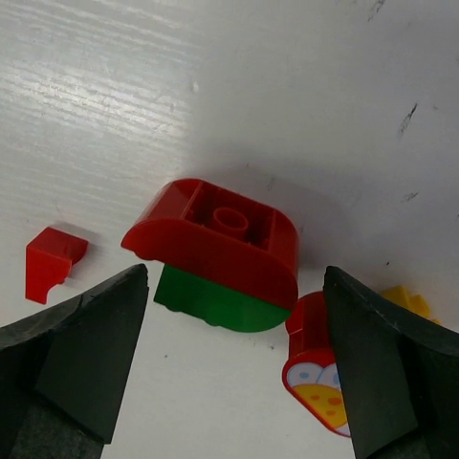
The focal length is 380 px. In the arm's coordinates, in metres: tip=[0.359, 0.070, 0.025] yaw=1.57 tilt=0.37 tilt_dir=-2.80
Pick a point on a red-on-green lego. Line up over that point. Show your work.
Red-on-green lego: at (221, 234)
Where the gripper would land: (234, 274)
Gap right in the picture ≈ -0.001 m
Gap up in the picture ≈ 0.029 m
Picture right, in the arm's axes = (cos(yaw), sin(yaw)) = (cos(1.57), sin(1.57)) = (0.001, 1.000)
Picture up, in the arm's axes = (-sin(yaw), cos(yaw)) = (-1.000, 0.001)
Move = gap right · picture right + gap up · picture up = -0.001 · (0.001, 1.000) + 0.029 · (-1.000, 0.001) = (-0.029, -0.001) m
New position = tip + move = (0.359, 0.070) + (-0.029, -0.001) = (0.330, 0.069) m
Length of the move = √((-0.029)² + (-0.001)²) = 0.029 m
Lined up to begin with (within 0.02 m)? 0.029 ≥ 0.02, so no
